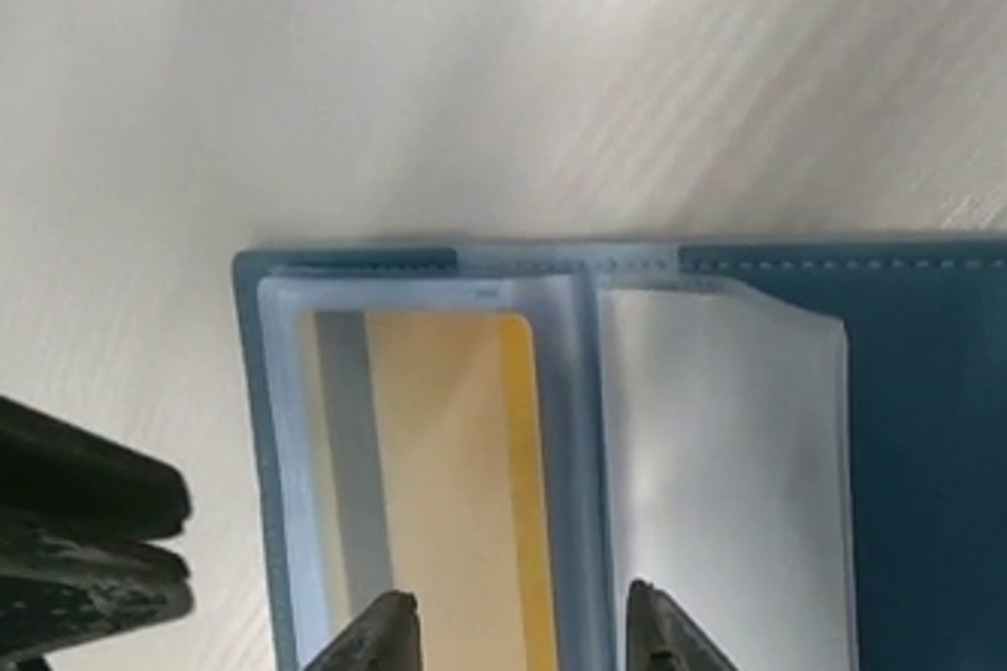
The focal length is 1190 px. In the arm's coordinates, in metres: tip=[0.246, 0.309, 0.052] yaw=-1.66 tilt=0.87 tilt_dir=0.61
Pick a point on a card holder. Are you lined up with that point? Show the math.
Card holder: pixel (960, 618)
Spot straight below the gripper: (666, 547)
Offset right in the picture ≈ 0.043 m
Offset up in the picture ≈ -0.001 m
Picture right, in the arm's axes = (cos(yaw), sin(yaw)) = (cos(-1.66), sin(-1.66)) = (-0.089, -0.996)
Picture up, in the arm's axes = (-sin(yaw), cos(yaw)) = (0.996, -0.089)
Move = offset right * picture right + offset up * picture up = 0.043 * (-0.089, -0.996) + (-0.001) * (0.996, -0.089) = (-0.005, -0.043) m
Target = tip + move = (0.246, 0.309) + (-0.005, -0.043) = (0.241, 0.266) m
Length of the move = sqrt((-0.005)^2 + (-0.043)^2) = 0.043 m
Lined up (within 0.02 m)? 0.043 >= 0.02, so no
